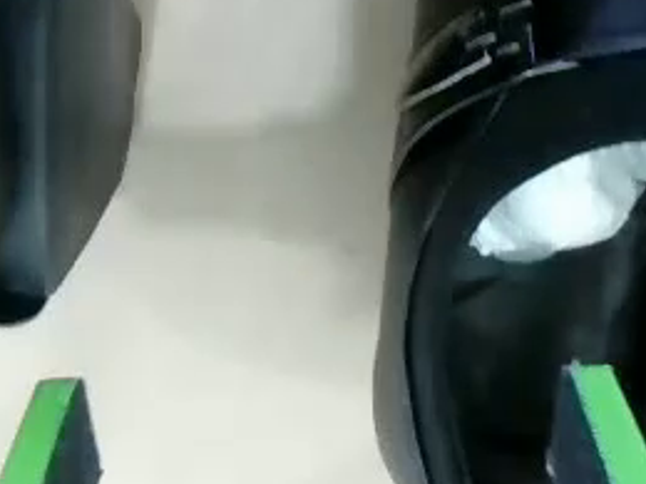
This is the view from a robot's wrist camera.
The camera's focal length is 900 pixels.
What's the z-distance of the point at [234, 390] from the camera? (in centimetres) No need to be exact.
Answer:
The camera is separated from the point at [234, 390] by 27 centimetres.
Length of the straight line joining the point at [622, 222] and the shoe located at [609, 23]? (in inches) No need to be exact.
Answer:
Measured in 3D, the distance from the point at [622, 222] to the shoe located at [609, 23] is 2 inches.
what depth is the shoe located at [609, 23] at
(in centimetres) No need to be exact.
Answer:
In this image, the depth of the shoe located at [609, 23] is roughly 14 centimetres.
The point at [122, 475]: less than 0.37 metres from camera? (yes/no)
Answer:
yes
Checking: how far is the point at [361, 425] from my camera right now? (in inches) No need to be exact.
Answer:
The camera sees the point at [361, 425] at a depth of 11 inches.
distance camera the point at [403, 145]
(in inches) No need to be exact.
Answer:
The camera sees the point at [403, 145] at a depth of 7 inches.
